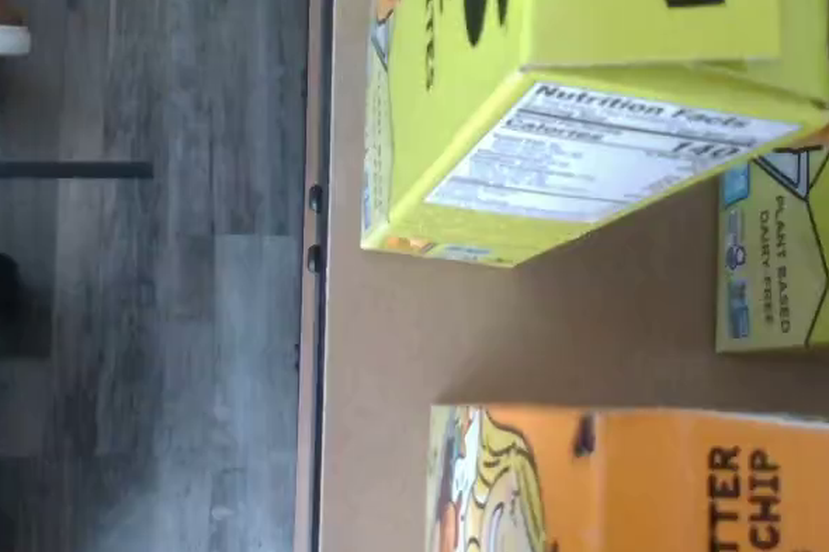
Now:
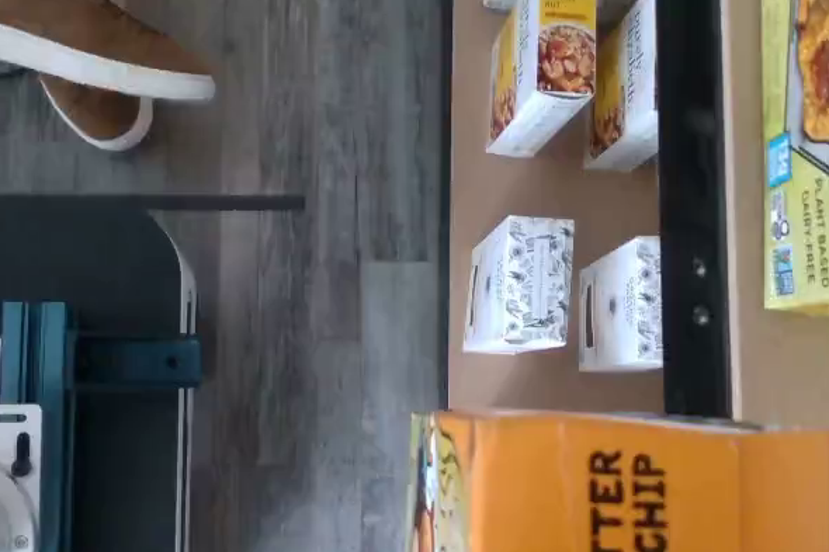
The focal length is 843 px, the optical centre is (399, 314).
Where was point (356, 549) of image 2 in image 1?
[203, 546]
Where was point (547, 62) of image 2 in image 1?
hidden
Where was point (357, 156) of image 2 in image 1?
[212, 120]
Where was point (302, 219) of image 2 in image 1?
[151, 188]
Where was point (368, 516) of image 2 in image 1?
[218, 509]
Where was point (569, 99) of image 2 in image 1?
hidden
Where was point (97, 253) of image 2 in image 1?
out of view
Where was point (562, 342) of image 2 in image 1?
hidden
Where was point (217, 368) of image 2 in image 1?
[51, 349]
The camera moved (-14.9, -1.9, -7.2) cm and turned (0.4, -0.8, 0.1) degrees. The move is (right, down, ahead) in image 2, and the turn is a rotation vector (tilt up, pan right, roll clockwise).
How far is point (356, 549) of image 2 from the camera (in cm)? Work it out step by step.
Same point in image 1: (203, 546)
Lens distortion: small
With the camera's turn undone = (203, 546) rotated by (-0.4, 0.8, -0.1) degrees = (215, 552)
Disparity in x = 215 - 356 = -141 px
Pixels from centre = 215 - 399 = -184 px
Depth = (focal length * move right - pixels from centre * move ahead) / disparity = (843 * (-14.9) - (-184) * (-7.2)) / (-141) = (-12560.7 - 1324.8) / (-141) = -13885.5 / (-141) = 98.5 cm
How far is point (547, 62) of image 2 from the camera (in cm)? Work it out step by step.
Same point in image 1: hidden, so can't triangulate
Depth by eye ~ 80.8 cm
